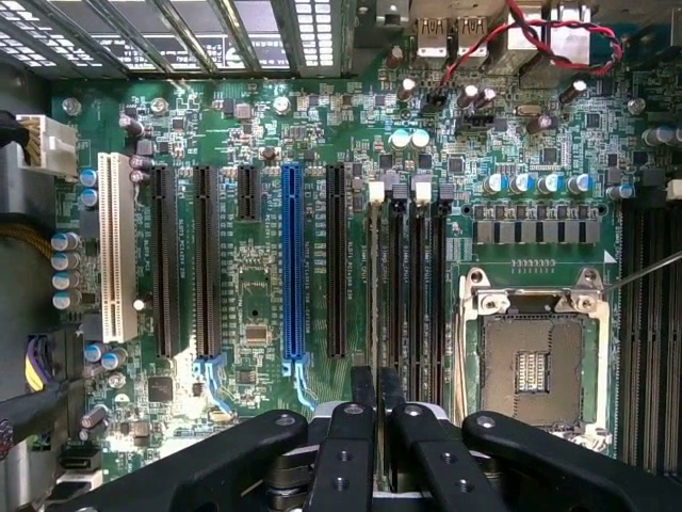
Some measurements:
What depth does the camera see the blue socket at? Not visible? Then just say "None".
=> 195 mm
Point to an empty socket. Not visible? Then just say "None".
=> (398,300)
